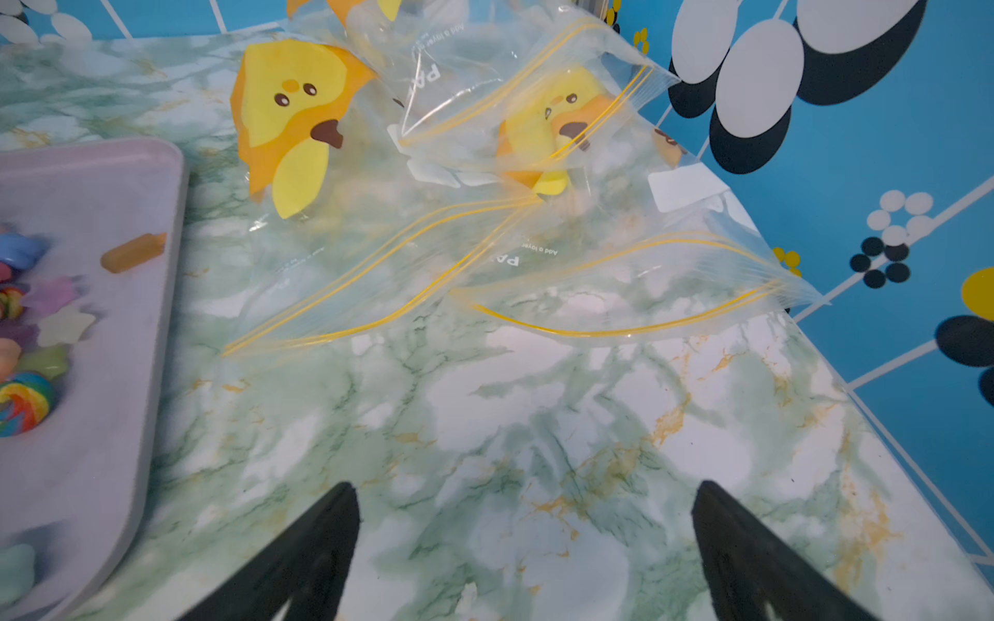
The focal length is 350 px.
<question>Within 5 centimetres, is the end effector aimed at the ziploc bag at 370,227? Reply YES or NO.</question>
<answer>NO</answer>
<question>Along the approach axis only, how far from the fingertips to the ziploc bag at 370,227 in centimeters? Roughly is fine. Spell it out.</question>
<answer>seventeen centimetres</answer>
